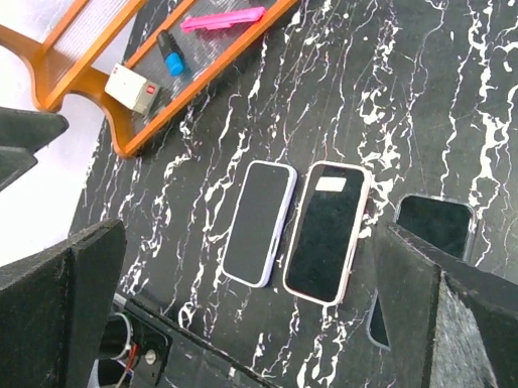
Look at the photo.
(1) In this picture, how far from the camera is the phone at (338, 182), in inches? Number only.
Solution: 19.0
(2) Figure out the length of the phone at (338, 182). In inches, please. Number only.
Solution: 5.9
